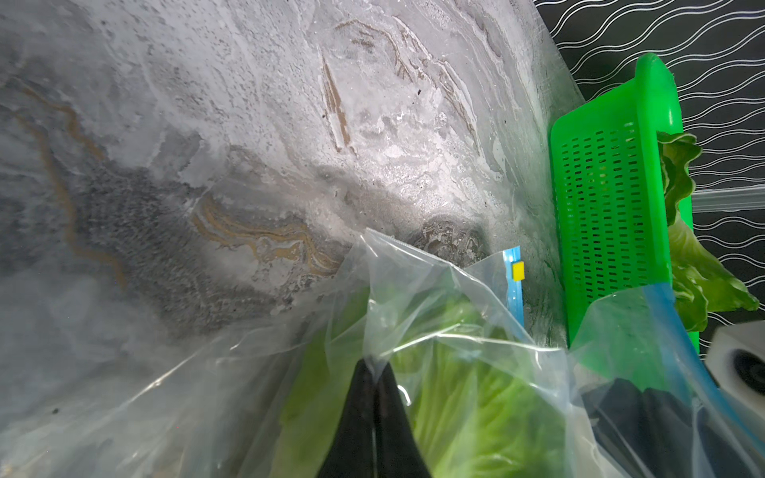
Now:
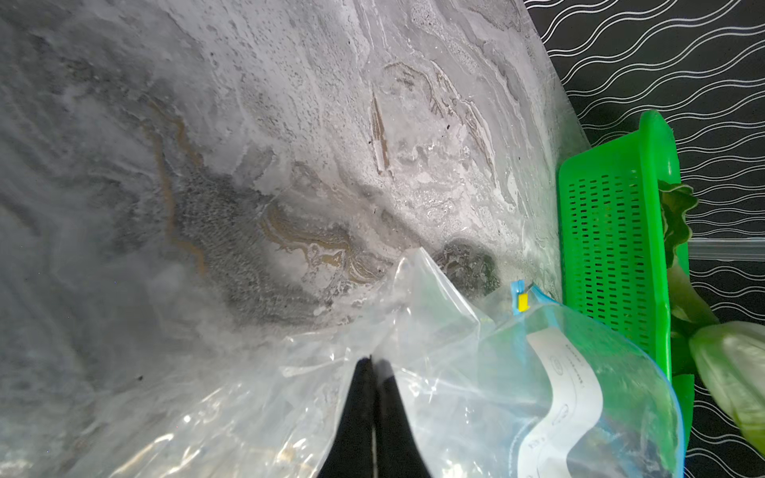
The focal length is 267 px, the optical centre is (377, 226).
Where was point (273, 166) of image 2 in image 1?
[203, 153]
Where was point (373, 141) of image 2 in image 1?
[328, 115]
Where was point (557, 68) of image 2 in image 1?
[545, 19]
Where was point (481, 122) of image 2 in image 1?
[459, 84]
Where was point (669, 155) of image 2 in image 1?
[670, 104]
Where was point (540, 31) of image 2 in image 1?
out of view
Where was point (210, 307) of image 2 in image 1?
[137, 322]
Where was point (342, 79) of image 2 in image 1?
[282, 44]
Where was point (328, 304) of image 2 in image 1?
[287, 302]
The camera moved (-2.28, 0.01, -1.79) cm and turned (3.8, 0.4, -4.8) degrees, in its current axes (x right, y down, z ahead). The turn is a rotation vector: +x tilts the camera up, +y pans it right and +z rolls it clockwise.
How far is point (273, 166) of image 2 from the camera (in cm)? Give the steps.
Same point in image 1: (203, 153)
Lens distortion: small
Without the rotation = (203, 153) rotated by (-3.8, -0.4, 4.8) degrees = (209, 157)
Parallax in x = 209 - 273 = -64 px
Pixels from centre = 209 - 377 = -168 px
Depth = (focal length · move right - pixels from centre · move ahead) / parallax = (267 · (-2.28) - (-168) · (-1.79)) / (-64) = (-608.76 - 300.72) / (-64) = -909.48 / (-64) = 14.2 cm
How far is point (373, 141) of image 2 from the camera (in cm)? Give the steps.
Same point in image 1: (328, 115)
Lens distortion: small
Without the rotation = (328, 115) rotated by (-3.8, -0.4, 4.8) degrees = (336, 131)
Parallax in x = 336 - 373 = -37 px
Pixels from centre = 336 - 377 = -41 px
Depth = (focal length · move right - pixels from centre · move ahead) / parallax = (267 · (-2.28) - (-41) · (-1.79)) / (-37) = (-608.76 - 73.39) / (-37) = -682.15 / (-37) = 18.4 cm
